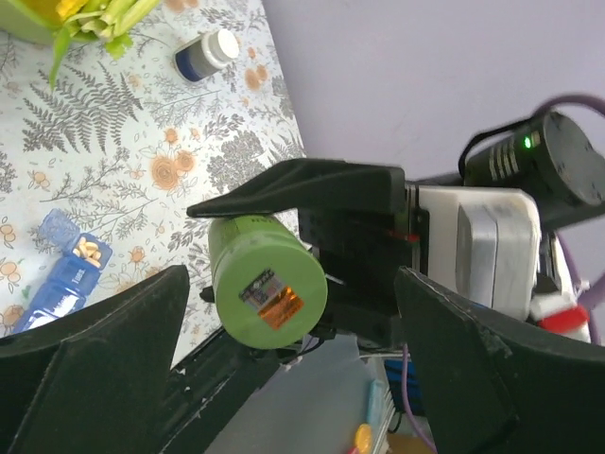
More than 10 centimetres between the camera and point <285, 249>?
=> Yes.
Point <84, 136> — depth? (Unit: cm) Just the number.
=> 41.2
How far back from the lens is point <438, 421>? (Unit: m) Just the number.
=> 0.103
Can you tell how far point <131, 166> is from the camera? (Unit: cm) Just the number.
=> 45.7
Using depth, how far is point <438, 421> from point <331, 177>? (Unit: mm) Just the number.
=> 122
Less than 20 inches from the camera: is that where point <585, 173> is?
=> Yes.
